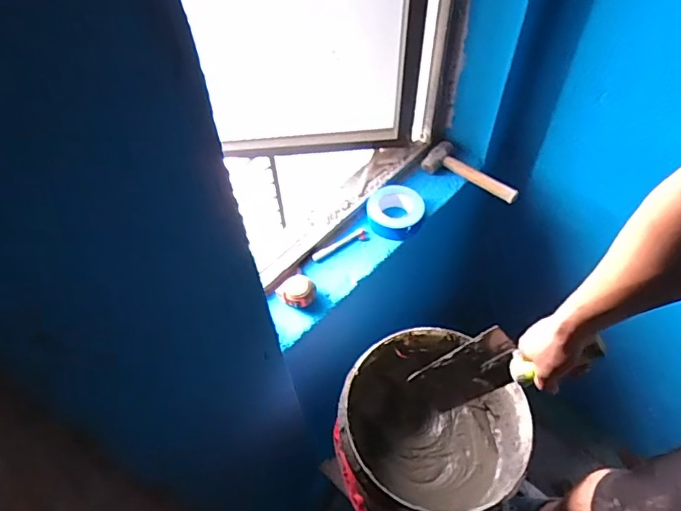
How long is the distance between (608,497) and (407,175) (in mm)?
818

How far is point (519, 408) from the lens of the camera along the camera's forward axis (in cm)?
86.5

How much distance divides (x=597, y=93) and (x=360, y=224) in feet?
1.97

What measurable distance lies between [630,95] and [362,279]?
28.35 inches

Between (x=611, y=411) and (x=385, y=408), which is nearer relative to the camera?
(x=385, y=408)

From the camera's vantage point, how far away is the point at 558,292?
4.028 feet

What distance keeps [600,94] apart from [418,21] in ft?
1.44

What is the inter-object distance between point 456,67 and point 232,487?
3.517 ft

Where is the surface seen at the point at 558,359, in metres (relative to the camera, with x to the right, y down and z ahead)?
(0.259, 0.123, 0.593)

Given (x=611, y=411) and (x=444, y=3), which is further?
(x=611, y=411)

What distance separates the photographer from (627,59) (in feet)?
3.46

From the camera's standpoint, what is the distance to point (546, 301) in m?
1.23

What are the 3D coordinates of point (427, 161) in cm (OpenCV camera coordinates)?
(22.3, -24.3, 127.9)

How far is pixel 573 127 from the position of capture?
45.68 inches

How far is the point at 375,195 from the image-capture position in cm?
119.7

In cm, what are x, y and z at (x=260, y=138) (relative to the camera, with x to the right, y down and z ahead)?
(-20.9, -30.5, 128.6)

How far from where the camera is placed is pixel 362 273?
1.12 meters

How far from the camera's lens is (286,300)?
103.4cm

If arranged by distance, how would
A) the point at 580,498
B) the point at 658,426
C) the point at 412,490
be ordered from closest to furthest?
the point at 580,498 < the point at 412,490 < the point at 658,426

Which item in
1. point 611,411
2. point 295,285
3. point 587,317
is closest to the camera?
point 587,317

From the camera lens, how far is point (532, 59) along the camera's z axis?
111.4 cm

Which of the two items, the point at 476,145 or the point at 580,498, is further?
the point at 476,145

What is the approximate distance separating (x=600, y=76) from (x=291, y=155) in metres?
0.73
